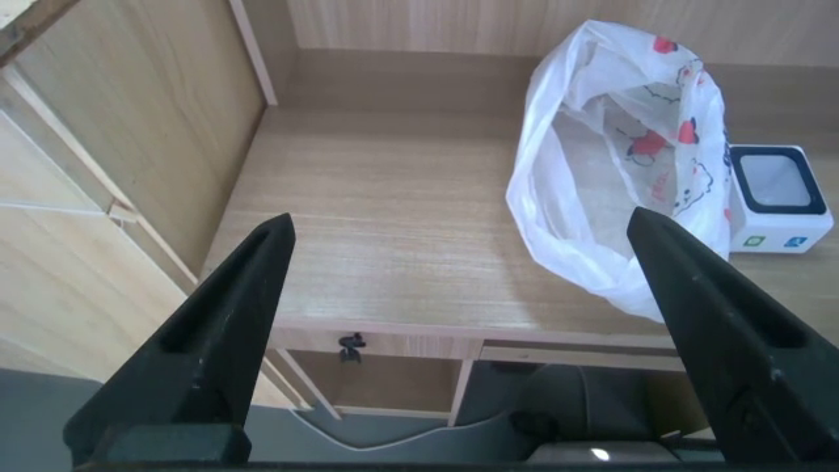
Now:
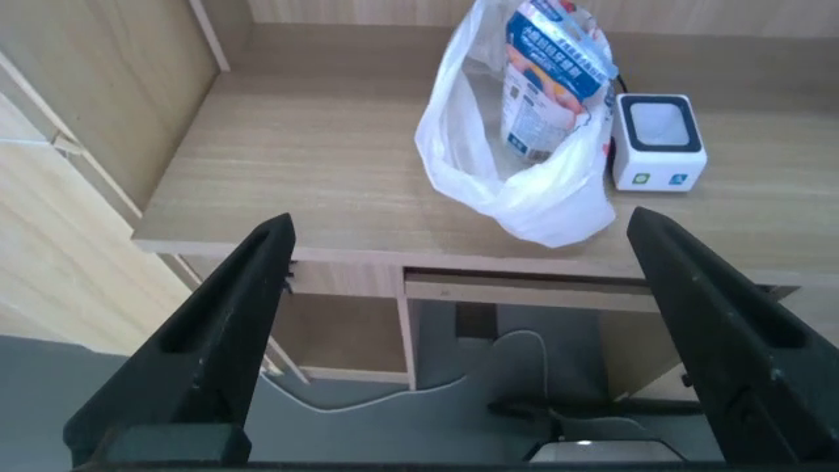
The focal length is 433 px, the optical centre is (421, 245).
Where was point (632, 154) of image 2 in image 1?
[749, 216]
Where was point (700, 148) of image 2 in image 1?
[825, 211]
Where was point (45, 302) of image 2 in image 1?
[69, 346]
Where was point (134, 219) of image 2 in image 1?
[188, 285]
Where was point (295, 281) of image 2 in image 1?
[365, 347]
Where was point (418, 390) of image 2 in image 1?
[455, 426]
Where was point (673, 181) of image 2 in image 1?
[789, 244]
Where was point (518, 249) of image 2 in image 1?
[624, 324]
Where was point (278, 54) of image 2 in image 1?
[328, 85]
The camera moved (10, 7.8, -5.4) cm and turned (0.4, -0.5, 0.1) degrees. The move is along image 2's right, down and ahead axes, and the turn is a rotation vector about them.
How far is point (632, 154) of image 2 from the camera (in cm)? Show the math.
Match in image 1: (749, 216)
Lens distortion: small
Without the rotation = (749, 216) rotated by (-0.4, 0.5, -0.1) degrees = (755, 218)
Shift in x = 755 - 632 = 123 px
Pixels from centre = 755 - 421 = 334 px
Depth = (focal length · move right - pixels from centre · move ahead) / shift = (433 · 10 - 334 · (-5.4)) / 123 = (4330 - (-1803.6)) / 123 = 6133.6 / 123 = 49.9 cm
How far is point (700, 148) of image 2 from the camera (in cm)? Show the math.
Match in image 1: (825, 211)
Lens distortion: small
Without the rotation = (825, 211) rotated by (-0.4, 0.5, -0.1) degrees = (832, 213)
Shift in x = 832 - 700 = 132 px
Pixels from centre = 832 - 421 = 411 px
Depth = (focal length · move right - pixels from centre · move ahead) / shift = (433 · 10 - 411 · (-5.4)) / 132 = (4330 - (-2219.4)) / 132 = 6549.4 / 132 = 49.6 cm
